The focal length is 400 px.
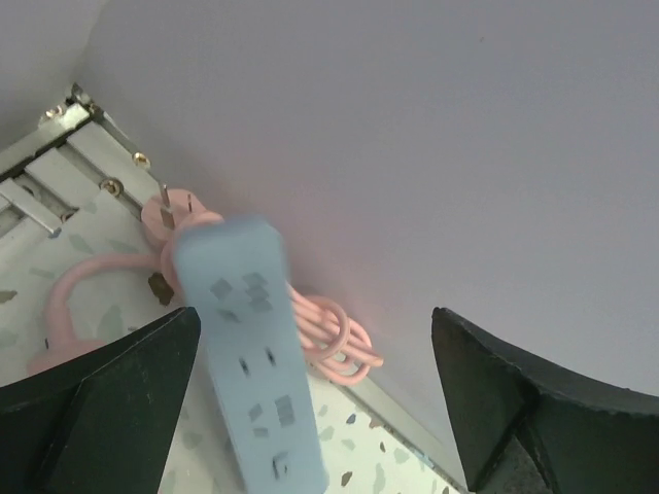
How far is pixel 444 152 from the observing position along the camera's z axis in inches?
7.04

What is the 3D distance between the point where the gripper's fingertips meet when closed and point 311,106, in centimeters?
10.0

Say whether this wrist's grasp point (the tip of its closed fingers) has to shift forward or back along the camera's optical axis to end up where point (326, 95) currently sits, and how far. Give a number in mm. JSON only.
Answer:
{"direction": "forward", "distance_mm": 33}

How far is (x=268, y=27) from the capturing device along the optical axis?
0.170 metres

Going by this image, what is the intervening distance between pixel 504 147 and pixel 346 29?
0.081 metres

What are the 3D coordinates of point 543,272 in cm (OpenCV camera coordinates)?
(10.5, 1.1, 20.2)

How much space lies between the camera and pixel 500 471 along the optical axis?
9.0 centimetres

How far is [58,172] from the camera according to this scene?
0.222m

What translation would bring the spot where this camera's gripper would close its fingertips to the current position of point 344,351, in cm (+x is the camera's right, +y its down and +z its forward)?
(1.4, 4.5, 12.9)

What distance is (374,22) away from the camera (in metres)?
0.154

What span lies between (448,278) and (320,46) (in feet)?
0.452

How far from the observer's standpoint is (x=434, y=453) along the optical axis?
0.373m

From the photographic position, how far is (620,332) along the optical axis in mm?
210

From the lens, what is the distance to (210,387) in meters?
0.242

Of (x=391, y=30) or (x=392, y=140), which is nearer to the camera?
(x=391, y=30)

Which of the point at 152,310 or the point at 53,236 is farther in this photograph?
the point at 152,310

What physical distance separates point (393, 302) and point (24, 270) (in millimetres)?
203

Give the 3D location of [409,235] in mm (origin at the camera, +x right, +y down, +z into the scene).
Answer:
(40, -8, 218)

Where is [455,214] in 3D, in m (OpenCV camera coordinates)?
(0.059, -0.018, 0.198)

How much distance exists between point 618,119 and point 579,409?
12.8 cm

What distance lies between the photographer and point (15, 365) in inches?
7.14

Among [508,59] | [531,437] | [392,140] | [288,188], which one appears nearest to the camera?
[531,437]

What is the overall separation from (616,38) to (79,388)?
0.179m

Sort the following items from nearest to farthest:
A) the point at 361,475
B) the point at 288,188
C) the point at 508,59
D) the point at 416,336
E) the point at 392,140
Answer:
the point at 508,59 < the point at 392,140 < the point at 288,188 < the point at 416,336 < the point at 361,475

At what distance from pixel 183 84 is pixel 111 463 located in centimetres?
17.9

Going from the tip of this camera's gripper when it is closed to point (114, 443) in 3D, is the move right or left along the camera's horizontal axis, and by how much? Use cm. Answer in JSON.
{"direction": "left", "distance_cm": 4.2}

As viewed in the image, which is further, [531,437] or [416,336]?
[416,336]
